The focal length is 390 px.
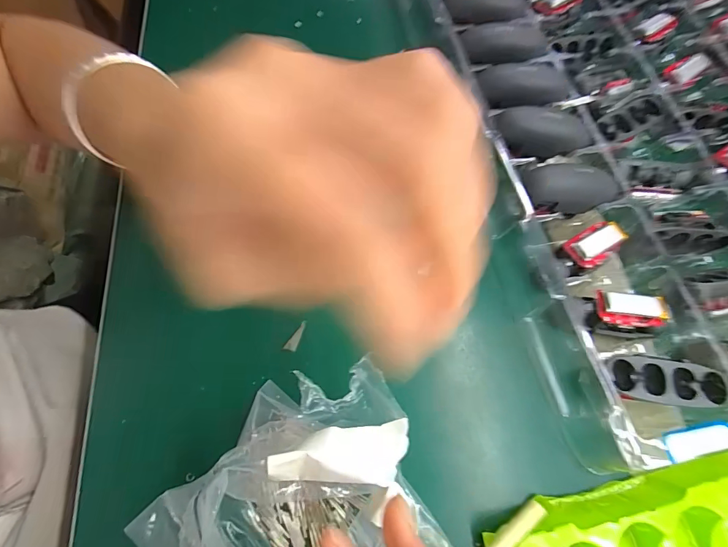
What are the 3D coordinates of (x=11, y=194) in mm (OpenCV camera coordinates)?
(-574, -128, 628)

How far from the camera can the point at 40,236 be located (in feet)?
2.197

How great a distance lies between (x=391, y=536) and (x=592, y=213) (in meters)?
0.229

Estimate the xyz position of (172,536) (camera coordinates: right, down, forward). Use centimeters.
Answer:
(-9.4, 12.9, 18.8)

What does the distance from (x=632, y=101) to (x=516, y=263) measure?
158 millimetres

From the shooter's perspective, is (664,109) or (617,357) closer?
(617,357)

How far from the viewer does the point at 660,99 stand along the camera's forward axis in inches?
11.37

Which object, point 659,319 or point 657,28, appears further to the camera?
point 657,28

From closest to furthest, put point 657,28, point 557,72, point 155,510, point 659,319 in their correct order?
point 155,510 → point 659,319 → point 557,72 → point 657,28

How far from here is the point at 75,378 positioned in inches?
12.78

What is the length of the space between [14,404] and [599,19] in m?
0.537

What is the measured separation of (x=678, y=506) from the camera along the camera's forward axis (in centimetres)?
18.4

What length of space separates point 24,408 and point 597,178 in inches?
16.75

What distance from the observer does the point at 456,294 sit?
0.104m

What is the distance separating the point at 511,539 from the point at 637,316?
5.95 inches

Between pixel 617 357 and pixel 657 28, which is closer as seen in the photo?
pixel 617 357

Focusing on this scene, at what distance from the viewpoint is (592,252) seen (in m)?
0.234

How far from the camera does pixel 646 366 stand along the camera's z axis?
21.0cm

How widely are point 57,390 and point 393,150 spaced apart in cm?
35.5

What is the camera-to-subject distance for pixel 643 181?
0.877 ft

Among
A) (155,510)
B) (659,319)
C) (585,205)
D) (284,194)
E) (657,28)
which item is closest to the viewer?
(284,194)

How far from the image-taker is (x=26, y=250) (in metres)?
0.623

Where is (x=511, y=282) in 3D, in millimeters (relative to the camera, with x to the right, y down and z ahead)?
(97, 6, 252)
